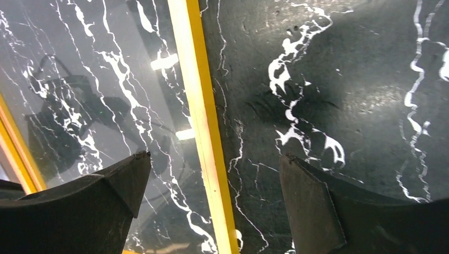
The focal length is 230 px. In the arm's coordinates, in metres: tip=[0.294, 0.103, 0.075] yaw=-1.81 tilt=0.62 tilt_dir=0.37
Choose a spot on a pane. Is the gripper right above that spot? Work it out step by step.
Pane: pixel (94, 93)
Spot straight below the gripper: (242, 124)
Error right in the picture ≈ -0.169 m
Error up in the picture ≈ 0.015 m
Picture right, in the arm's axes = (cos(yaw), sin(yaw)) = (cos(-1.81), sin(-1.81)) = (-0.237, -0.972)
Picture up, in the arm's axes = (-sin(yaw), cos(yaw)) = (0.972, -0.237)
Move = error right × picture right + error up × picture up = -0.169 × (-0.237, -0.972) + 0.015 × (0.972, -0.237) = (0.055, 0.161) m
Goal = tip + move = (0.294, 0.103) + (0.055, 0.161) = (0.349, 0.264) m
Length of the move = √(0.055² + 0.161²) = 0.170 m
Lined up (within 0.02 m)? 0.170 ≥ 0.02, so no
